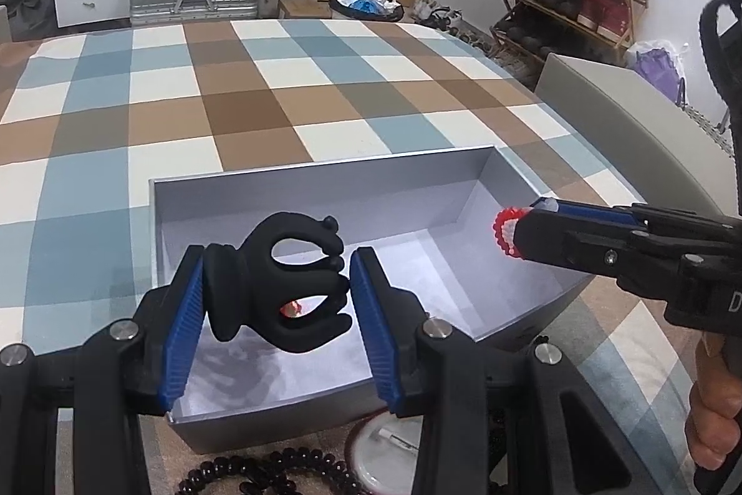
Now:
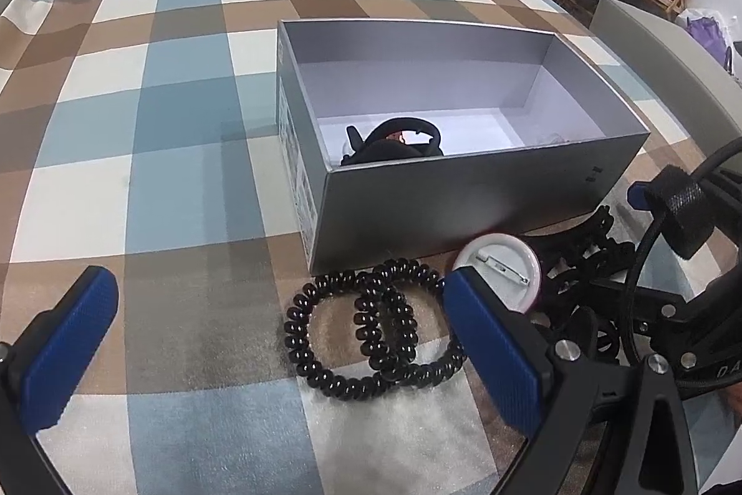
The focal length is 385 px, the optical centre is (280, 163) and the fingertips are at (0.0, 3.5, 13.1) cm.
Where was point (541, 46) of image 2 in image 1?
[477, 161]
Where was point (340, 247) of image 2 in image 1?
[224, 437]
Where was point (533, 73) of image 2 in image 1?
[467, 188]
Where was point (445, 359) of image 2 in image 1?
out of view
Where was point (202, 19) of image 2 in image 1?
[106, 125]
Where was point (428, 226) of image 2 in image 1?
[328, 408]
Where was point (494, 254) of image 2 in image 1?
[396, 431]
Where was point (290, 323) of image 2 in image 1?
out of view
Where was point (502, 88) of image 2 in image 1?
[431, 209]
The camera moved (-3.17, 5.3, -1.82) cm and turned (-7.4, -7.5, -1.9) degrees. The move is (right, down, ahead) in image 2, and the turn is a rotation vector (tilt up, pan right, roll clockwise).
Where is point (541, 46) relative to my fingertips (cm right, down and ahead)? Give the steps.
Same point in image 1: (477, 161)
Lens distortion: too large to triangulate
Estimated depth: about 19.5 cm
Right of the camera: about 16.6 cm
Down from the camera: about -7.4 cm
From the fingertips = (right, down, depth) - fingertips = (16.6, -7.4, 19.5) - (0.0, 3.5, 13.1) = (16.6, -10.9, 6.4) cm
Would closing now pinch that exact spot? no
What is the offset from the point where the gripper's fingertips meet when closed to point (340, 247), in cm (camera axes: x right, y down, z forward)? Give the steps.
Same point in image 1: (224, 437)
Lens distortion: too large to triangulate
Estimated depth: about 13.7 cm
Right of the camera = (x - centre x) * depth / focal length = (340 - 280) * 13.7 / 385 = 2.1 cm
Down from the camera = (y - centre y) * depth / focal length = (247 - 163) * 13.7 / 385 = 3.0 cm
From the fingertips = (right, down, depth) - fingertips = (2.1, 3.0, 13.7) - (0.0, 3.5, 13.1) = (2.1, -0.5, 0.6) cm
Would closing now pinch that exact spot? maybe
